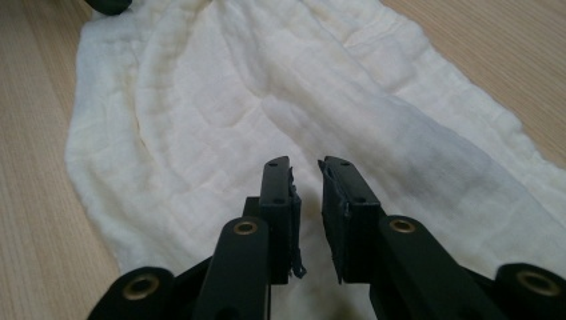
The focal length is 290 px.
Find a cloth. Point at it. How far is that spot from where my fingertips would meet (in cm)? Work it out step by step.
Where the fingertips would meet: at (305, 176), depth ~ 11.2 cm
Cloth: at (267, 87), depth ~ 14.6 cm
Forward = object depth - fingertip depth = 14.6 - 11.2 = 3.4 cm
Right of the fingertips ~ -1.6 cm
Down from the fingertips ~ -4.3 cm
Distance = sqrt(forward**2 + right**2 + down**2) = sqrt(3.4**2 + (-1.6)**2 + (-4.3)**2) = 5.7 cm
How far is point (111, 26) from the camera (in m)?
0.168
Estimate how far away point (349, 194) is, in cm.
7.4
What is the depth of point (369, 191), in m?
0.075
